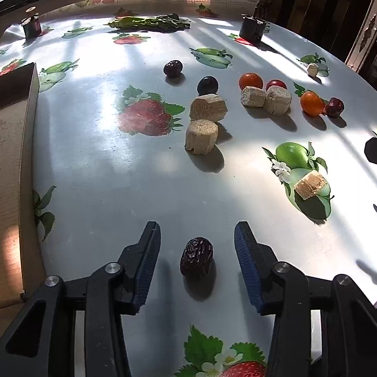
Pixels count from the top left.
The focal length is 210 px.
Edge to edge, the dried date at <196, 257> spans 2 centimeters.
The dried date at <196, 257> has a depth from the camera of 12 centimeters.
